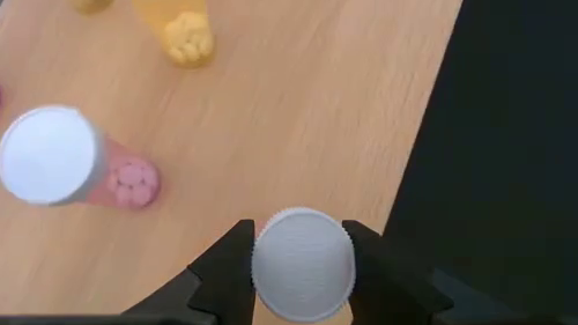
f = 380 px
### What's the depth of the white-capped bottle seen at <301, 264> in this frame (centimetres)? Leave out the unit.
8.5

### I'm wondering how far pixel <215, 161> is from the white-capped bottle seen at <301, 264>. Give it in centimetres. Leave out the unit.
7.9

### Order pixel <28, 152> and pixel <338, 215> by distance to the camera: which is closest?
pixel <28, 152>

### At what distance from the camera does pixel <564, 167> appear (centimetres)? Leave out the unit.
16.4

